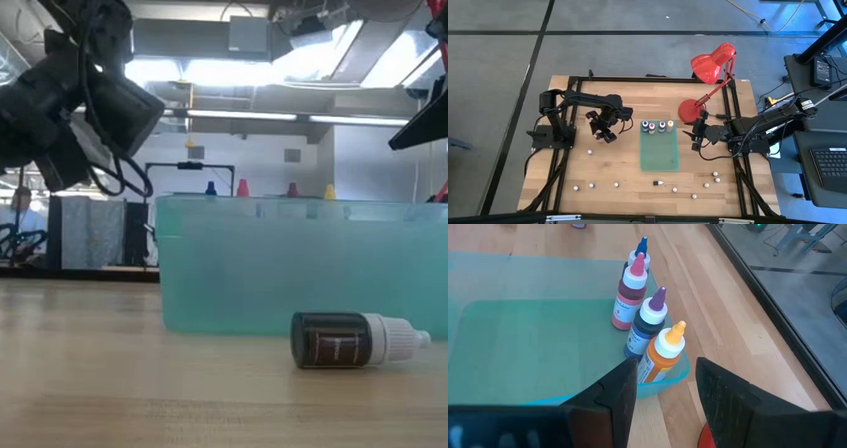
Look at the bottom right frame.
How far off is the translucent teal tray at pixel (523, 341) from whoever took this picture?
25.3 cm or so.

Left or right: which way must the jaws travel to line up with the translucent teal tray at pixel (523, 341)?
Should be left.

